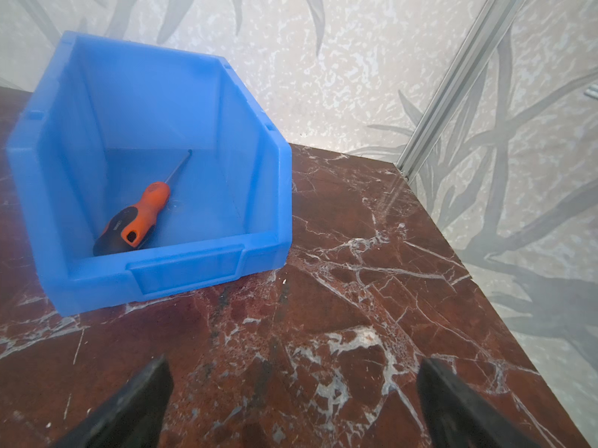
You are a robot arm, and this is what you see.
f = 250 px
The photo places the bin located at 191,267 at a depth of 175 mm.
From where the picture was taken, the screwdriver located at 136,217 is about 204 mm away.
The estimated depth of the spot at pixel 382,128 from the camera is 497 mm.
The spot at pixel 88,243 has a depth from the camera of 176 mm.
